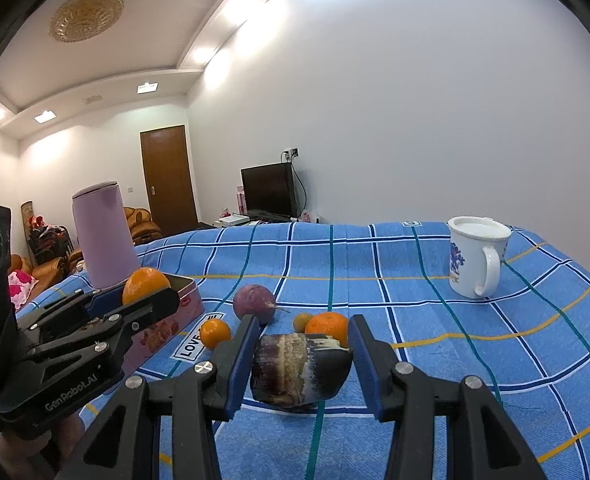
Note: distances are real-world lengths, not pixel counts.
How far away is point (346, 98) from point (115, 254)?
1554 mm

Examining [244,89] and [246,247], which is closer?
[246,247]

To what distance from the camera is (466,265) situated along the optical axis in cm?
26.4

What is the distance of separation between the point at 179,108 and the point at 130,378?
5125 mm

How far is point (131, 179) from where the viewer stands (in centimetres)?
356.7

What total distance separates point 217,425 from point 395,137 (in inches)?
57.34

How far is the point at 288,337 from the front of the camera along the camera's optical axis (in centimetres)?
10.8

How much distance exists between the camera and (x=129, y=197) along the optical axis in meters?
3.594

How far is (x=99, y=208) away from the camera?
378 millimetres

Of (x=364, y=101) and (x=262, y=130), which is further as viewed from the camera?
(x=262, y=130)

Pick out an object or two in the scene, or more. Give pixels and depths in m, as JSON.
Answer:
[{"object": "blue checked cloth", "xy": [418, 302], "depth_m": 0.280}, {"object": "passion fruit", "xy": [252, 302], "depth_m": 0.265}]

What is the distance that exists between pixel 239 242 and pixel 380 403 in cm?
44.0

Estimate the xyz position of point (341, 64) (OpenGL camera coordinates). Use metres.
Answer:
(0.303, 1.212, -1.325)

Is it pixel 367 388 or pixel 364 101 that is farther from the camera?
pixel 364 101

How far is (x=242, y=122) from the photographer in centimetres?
245.1

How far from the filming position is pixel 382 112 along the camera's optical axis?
1.235 meters

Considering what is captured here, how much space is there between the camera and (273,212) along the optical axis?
84.50 inches

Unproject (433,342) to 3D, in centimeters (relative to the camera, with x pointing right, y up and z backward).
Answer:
(14.0, -10.2, -20.1)
